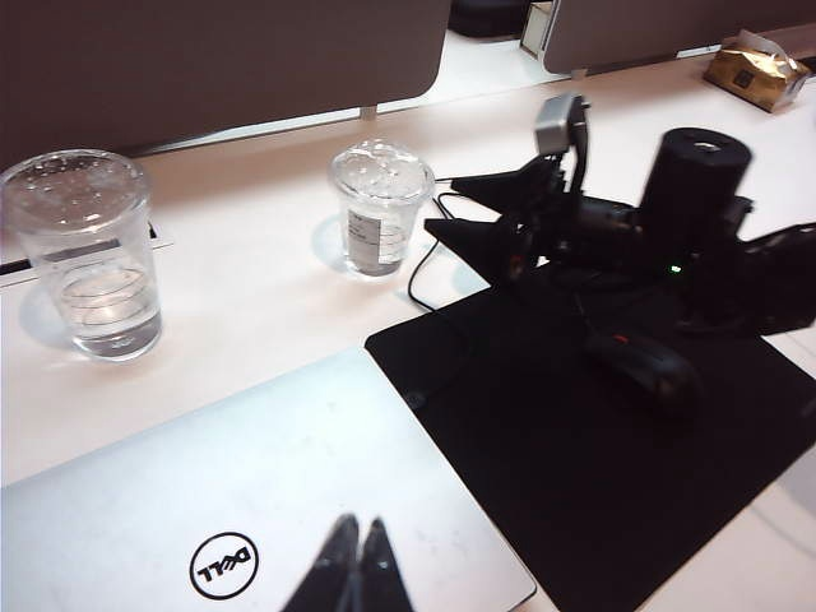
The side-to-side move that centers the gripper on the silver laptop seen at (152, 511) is 16.3 cm left.
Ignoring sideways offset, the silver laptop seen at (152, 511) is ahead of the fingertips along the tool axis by 19.6 cm.
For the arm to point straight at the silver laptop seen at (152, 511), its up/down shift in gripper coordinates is 21.6 cm down.
